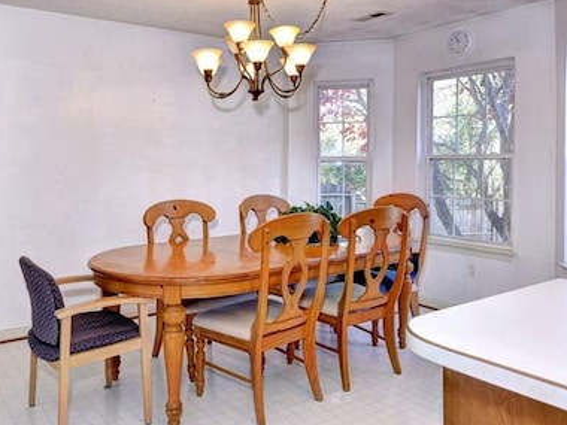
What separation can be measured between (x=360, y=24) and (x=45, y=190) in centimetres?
275

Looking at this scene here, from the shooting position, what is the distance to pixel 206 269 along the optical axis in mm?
2574

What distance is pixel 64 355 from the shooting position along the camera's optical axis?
226cm

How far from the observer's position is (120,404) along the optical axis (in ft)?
9.06

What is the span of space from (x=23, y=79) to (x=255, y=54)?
1.89 metres

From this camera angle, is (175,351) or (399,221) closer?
(175,351)

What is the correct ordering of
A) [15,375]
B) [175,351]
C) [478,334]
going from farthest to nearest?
[15,375] > [175,351] > [478,334]

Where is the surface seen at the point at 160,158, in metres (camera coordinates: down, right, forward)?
(-0.45, -1.02, 4.39)

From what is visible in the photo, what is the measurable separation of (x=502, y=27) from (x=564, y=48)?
1.96ft

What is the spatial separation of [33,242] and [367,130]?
3.03 metres

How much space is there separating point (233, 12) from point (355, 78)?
5.03 ft

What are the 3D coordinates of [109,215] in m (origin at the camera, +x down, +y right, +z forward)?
(0.02, -1.37, 4.14)

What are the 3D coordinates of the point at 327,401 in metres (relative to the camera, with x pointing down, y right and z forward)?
(0.98, 0.22, 2.87)

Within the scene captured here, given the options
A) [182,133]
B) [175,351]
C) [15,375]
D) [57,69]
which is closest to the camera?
[175,351]

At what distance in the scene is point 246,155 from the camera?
4.92 m

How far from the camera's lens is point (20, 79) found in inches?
143

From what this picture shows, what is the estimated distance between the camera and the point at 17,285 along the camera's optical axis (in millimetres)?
3714

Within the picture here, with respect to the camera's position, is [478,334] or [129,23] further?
[129,23]

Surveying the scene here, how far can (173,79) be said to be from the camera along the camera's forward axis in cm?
443

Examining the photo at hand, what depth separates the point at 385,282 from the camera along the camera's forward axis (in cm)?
347

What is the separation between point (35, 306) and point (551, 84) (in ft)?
11.8

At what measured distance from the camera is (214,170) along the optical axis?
472 centimetres

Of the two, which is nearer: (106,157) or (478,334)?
(478,334)
